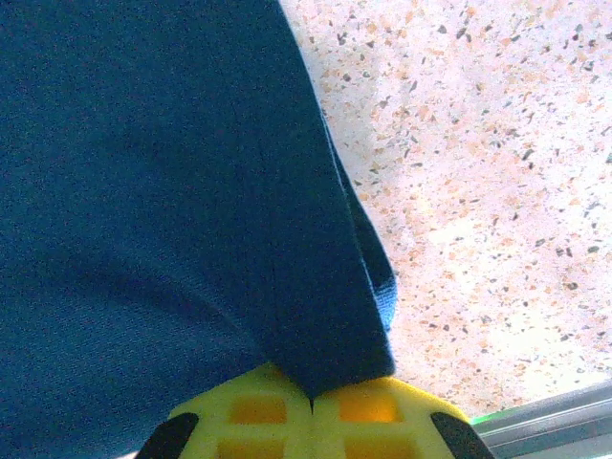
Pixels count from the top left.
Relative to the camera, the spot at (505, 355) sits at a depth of 0.154 m.
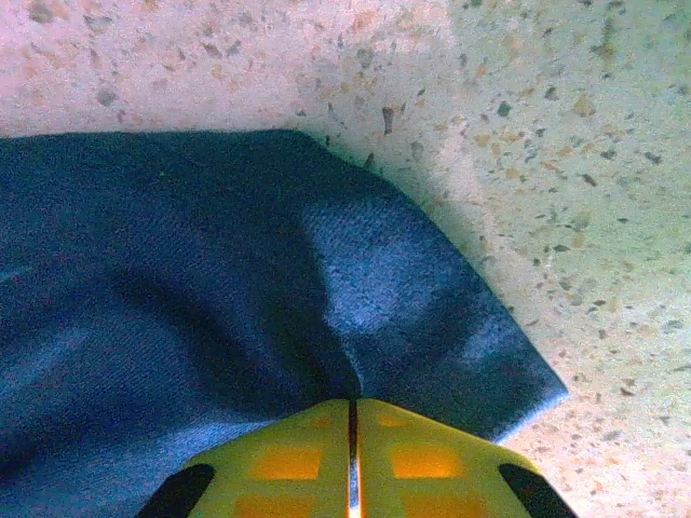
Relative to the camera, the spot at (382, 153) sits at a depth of 0.083 m.
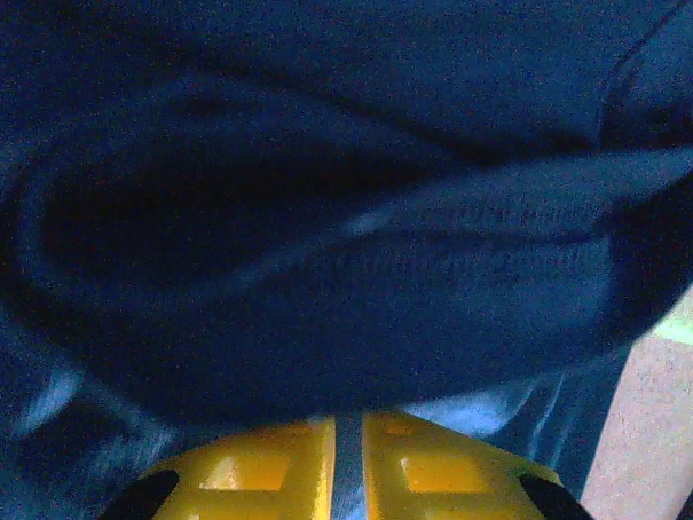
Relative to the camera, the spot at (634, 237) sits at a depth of 0.129 m.
